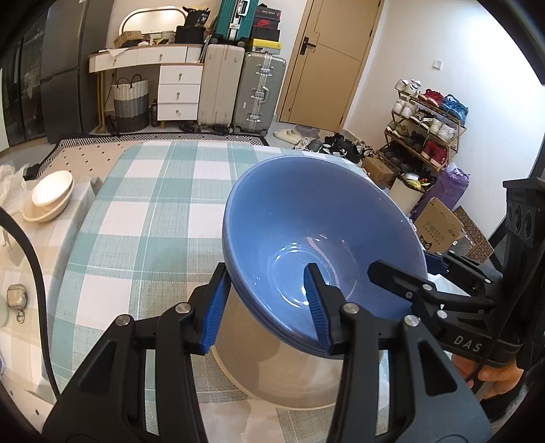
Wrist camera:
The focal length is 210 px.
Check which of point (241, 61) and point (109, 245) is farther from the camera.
point (241, 61)
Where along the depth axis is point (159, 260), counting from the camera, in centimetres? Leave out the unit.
34.6
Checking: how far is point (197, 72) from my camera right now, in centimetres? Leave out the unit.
167.1
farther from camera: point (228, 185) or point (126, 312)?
point (228, 185)
